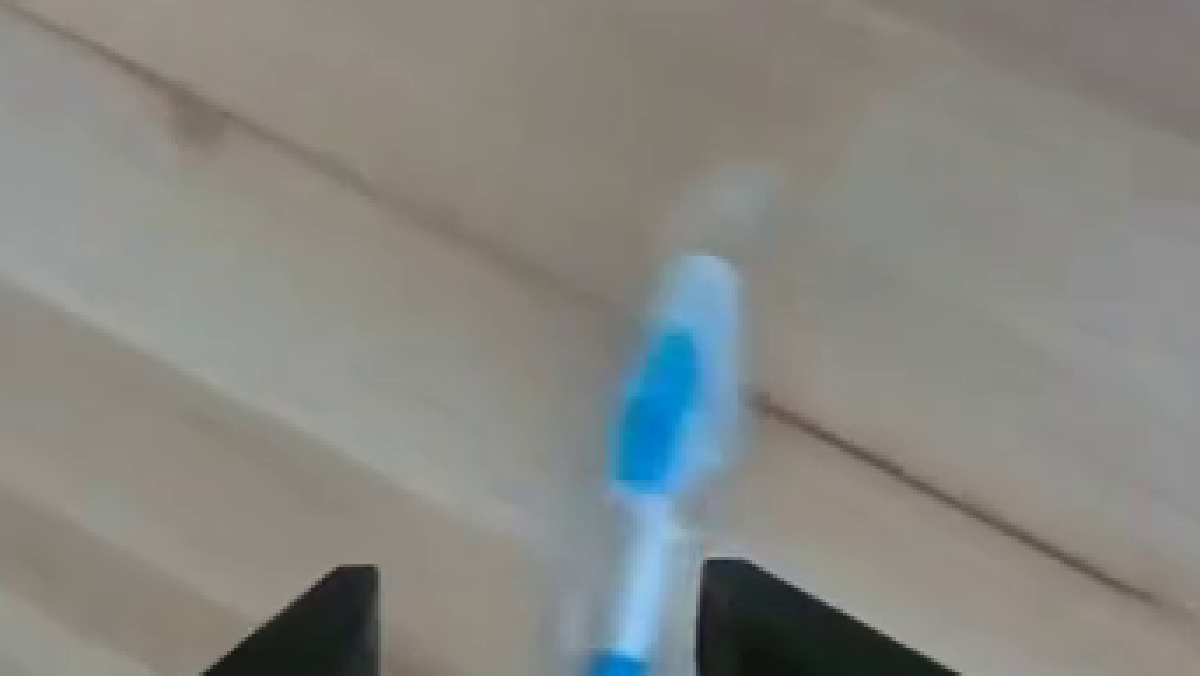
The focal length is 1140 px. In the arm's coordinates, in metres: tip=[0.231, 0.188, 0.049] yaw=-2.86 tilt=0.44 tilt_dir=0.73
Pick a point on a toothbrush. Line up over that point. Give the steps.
Toothbrush: pixel (673, 443)
Going straight down, the gripper lands at: (668, 421)
Gap right in the image ≈ 0.001 m
Gap up in the image ≈ -0.002 m
Image right, in the arm's axes = (cos(yaw), sin(yaw)) = (cos(-2.86), sin(-2.86)) = (-0.961, -0.278)
Image up, in the arm's axes = (-sin(yaw), cos(yaw)) = (0.278, -0.961)
Move = gap right · image right + gap up · image up = 0.001 · (-0.961, -0.278) + (-0.002) · (0.278, -0.961) = (-0.002, 0.002) m
Goal = tip + move = (0.231, 0.188) + (-0.002, 0.002) = (0.229, 0.190) m
Length of the move = √((-0.002)² + 0.002²) = 0.003 m
Lined up before moving (within 0.02 m)? 0.003 < 0.02, so yes
